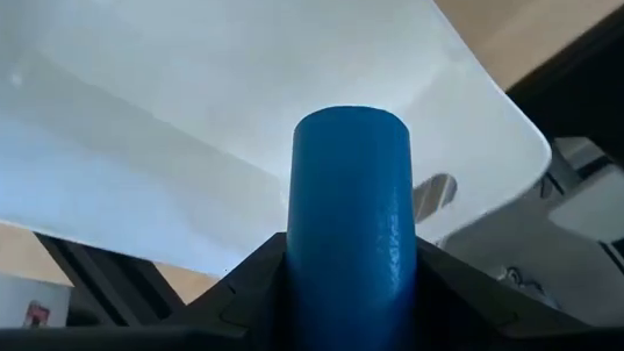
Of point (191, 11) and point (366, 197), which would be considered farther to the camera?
point (191, 11)

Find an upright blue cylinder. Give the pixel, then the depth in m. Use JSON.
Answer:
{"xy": [350, 241], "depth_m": 0.076}

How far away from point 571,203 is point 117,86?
49.3cm

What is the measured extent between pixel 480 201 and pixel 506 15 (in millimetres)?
96

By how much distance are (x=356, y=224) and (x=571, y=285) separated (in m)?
2.72

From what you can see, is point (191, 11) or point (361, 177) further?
point (191, 11)

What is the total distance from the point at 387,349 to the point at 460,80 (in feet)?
0.48

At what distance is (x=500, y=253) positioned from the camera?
6.779ft

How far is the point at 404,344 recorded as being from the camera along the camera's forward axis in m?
0.07

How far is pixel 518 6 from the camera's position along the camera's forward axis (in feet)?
0.61

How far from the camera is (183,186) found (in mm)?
192

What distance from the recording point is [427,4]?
176 millimetres

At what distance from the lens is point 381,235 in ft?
0.25

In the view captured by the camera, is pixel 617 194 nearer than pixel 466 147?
No

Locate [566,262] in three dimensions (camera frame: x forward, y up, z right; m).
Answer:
(2.108, -0.485, 1.425)

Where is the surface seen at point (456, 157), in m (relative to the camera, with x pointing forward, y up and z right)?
(0.178, 0.008, 0.067)

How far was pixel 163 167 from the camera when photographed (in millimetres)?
188

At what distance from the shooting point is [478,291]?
6.9 cm
